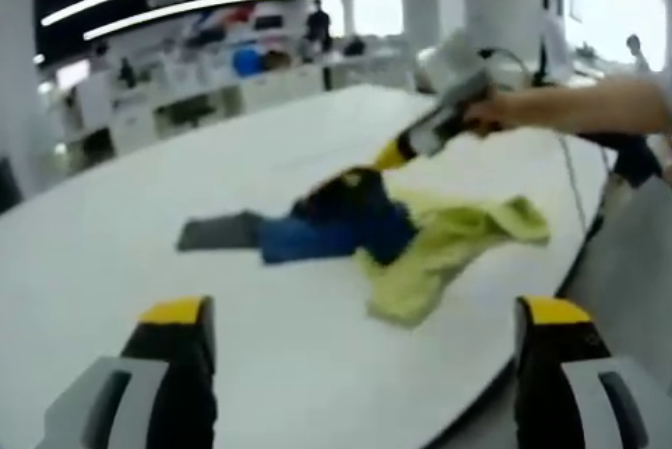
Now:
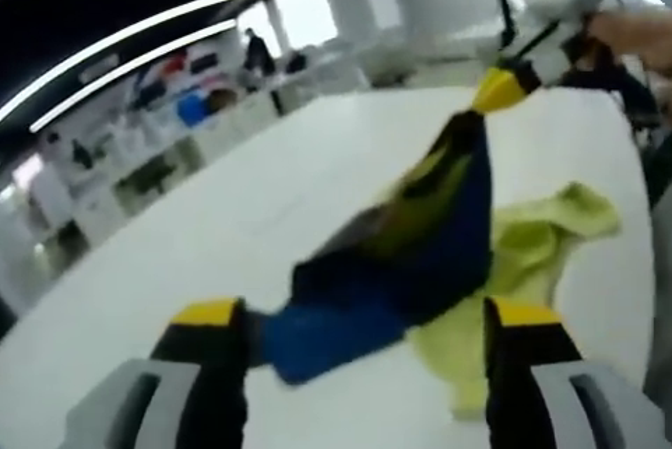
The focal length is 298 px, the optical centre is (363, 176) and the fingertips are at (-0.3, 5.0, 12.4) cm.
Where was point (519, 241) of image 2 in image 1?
[458, 218]
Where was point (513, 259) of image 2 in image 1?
[446, 225]
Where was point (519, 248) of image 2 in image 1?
[455, 221]
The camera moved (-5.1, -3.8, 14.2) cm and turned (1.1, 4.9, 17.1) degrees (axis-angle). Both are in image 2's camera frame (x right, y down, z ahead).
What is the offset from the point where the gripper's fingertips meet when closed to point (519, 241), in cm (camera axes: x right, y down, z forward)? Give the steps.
Same point in image 1: (458, 218)
Lens distortion: too large to triangulate
Depth by eye ≈ 28.4 cm
Right of the camera ≈ 16.8 cm
Down from the camera ≈ 7.0 cm
From the fingertips = (right, down, depth) - fingertips = (16.8, 7.0, 28.4) - (-0.3, 5.0, 12.4) = (17.1, 2.0, 16.0) cm
Between the fingers? no
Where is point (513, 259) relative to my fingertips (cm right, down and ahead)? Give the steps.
Same point in image 1: (446, 225)
Lens distortion: too large to triangulate
Depth by eye ≈ 26.5 cm
Right of the camera ≈ 15.2 cm
Down from the camera ≈ 8.4 cm
From the fingertips = (right, down, depth) - fingertips = (15.2, 8.4, 26.5) - (-0.3, 5.0, 12.4) = (15.5, 3.4, 14.1) cm
Between the fingers? no
